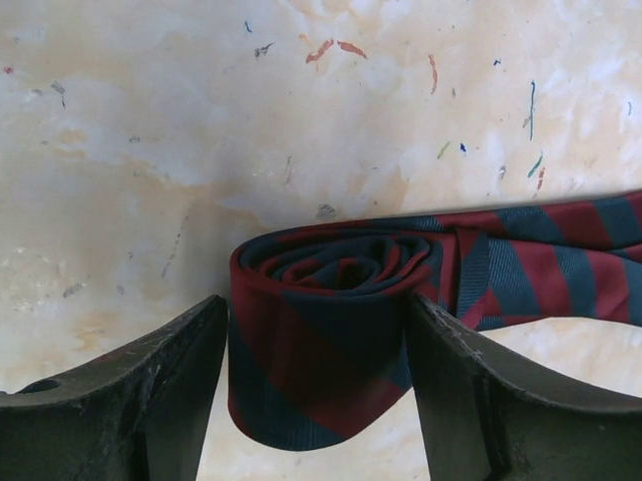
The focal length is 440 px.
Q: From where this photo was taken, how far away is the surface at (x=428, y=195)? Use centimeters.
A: About 17.6 centimeters
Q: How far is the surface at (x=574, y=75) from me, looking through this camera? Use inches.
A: About 7.4 inches
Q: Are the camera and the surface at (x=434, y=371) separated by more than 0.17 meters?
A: No
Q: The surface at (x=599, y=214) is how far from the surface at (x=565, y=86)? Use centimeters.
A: About 6.8 centimeters
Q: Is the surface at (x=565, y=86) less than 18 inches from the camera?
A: Yes
